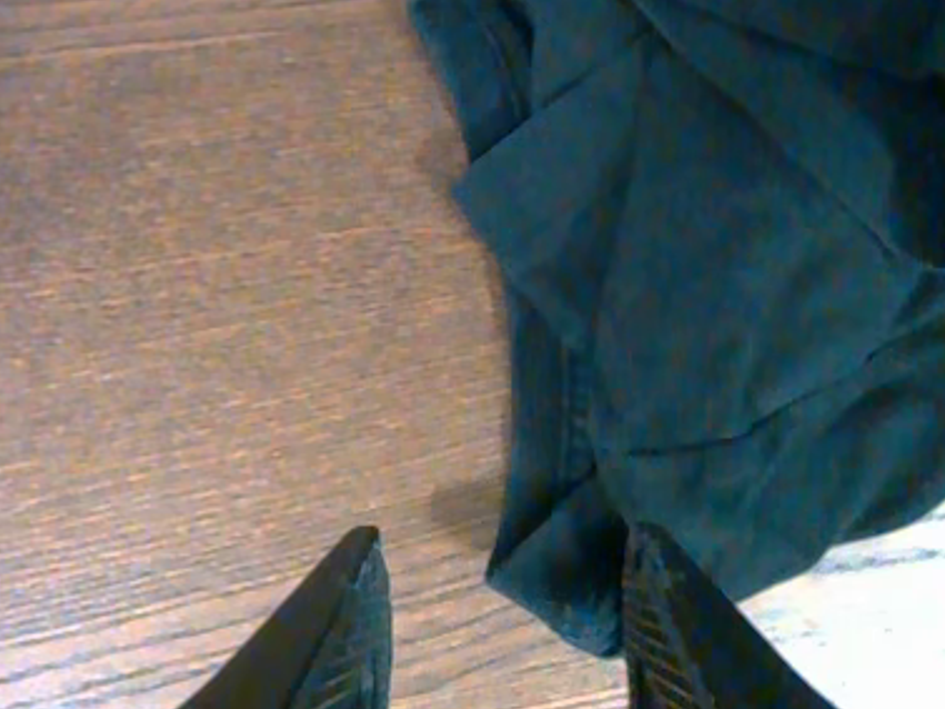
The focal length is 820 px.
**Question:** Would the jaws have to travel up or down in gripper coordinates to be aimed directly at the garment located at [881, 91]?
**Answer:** Up.

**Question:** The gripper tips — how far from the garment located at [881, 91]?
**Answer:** Approx. 0.167 m.

